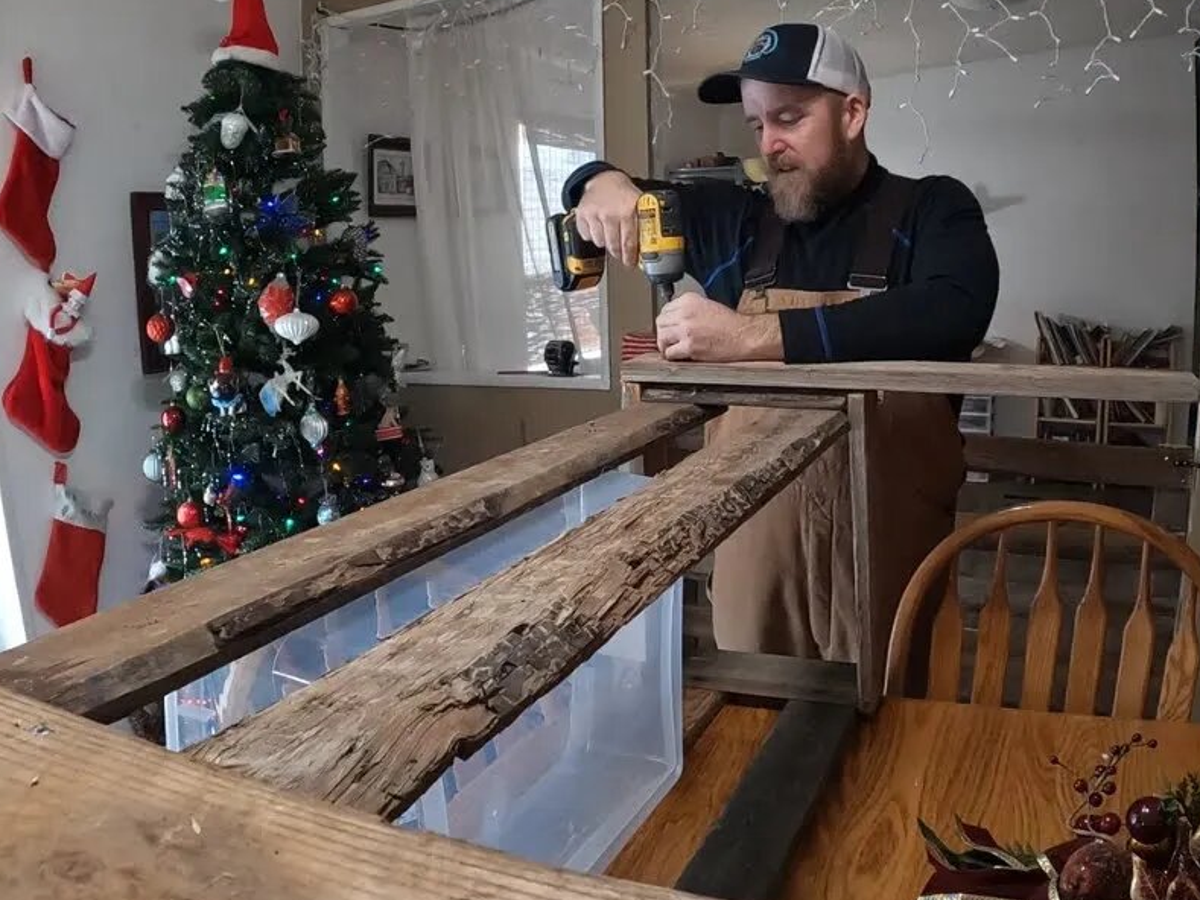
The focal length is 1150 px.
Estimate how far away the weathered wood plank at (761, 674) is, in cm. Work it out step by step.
Edge pixels: (684, 669), (857, 685)
True size ~ 20.0 cm
Size in pixels = sqrt((857 - 684)**2 + (685 - 669)**2) = 174 px
Distance = focal length * true size / size in pixels = 1150 * 20.0 / 174 = 132.2 cm
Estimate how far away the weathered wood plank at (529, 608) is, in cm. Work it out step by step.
Edge pixels: (242, 774), (844, 421)
True size ~ 32.3 cm
Size in pixels = sqrt((844 - 242)**2 + (774 - 421)**2) = 698 px
Distance = focal length * true size / size in pixels = 1150 * 32.3 / 698 = 53.2 cm
